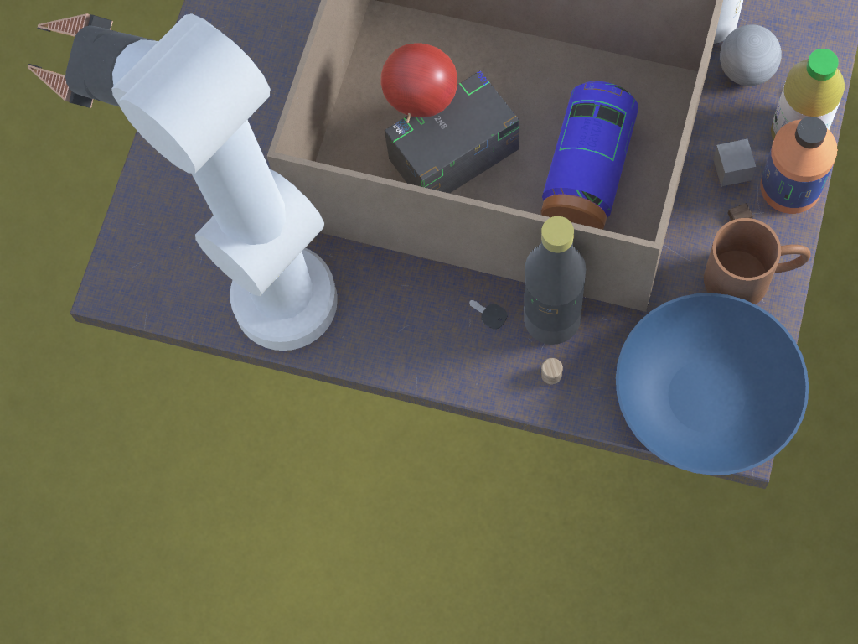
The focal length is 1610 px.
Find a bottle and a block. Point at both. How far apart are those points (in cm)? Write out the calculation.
Bottle: at (798, 165), depth ≈ 165.5 cm
Block: at (734, 162), depth ≈ 173.4 cm
Offset in the image plane ≈ 5.2 cm
Depth offset = 173.4 - 165.5 = 7.9 cm
Distance = √(offset in the image plane² + depth offset²) = √(5.2² + 7.9²) = 9.5 cm
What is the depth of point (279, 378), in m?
2.592
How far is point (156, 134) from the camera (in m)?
1.328
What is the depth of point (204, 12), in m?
1.871
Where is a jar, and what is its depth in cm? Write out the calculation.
Position in the image: (590, 153)
Edge pixels: (557, 144), (623, 161)
Apparent span = √((623 - 557)² + (161 - 144)²) = 68 px
Actual span ≈ 7.2 cm
Depth = focal length × actual span / apparent span = 1610 × 7.2 / 68 = 170.5 cm
